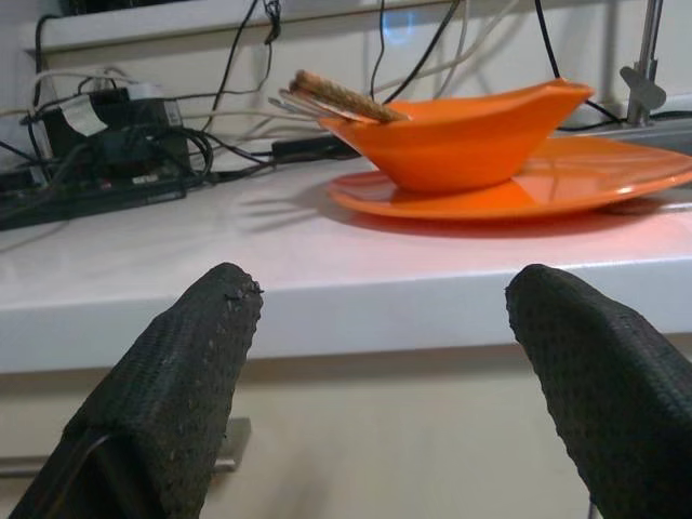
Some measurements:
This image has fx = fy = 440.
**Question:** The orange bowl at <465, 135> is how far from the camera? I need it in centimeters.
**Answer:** About 26.0 cm.

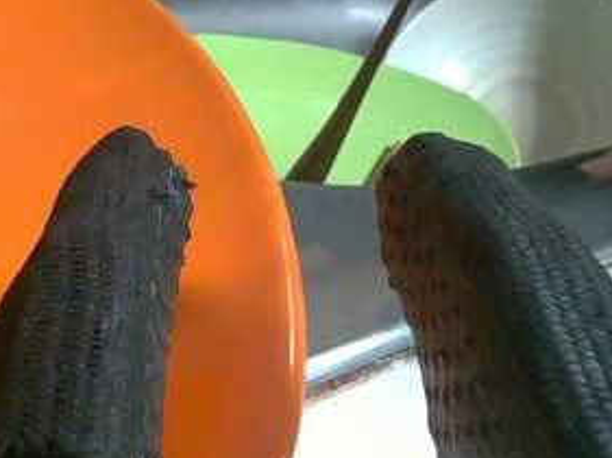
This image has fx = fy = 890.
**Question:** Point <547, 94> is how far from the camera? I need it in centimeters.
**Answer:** About 57.5 cm.

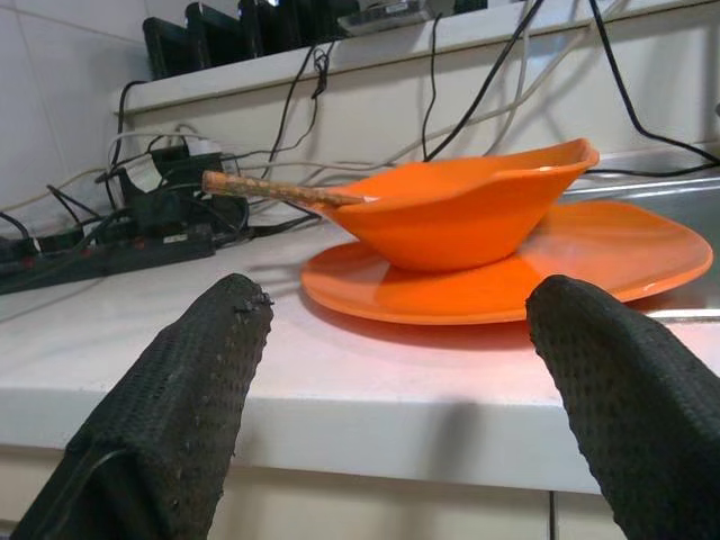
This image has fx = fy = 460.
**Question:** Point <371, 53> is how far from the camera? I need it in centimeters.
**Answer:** About 64.1 cm.

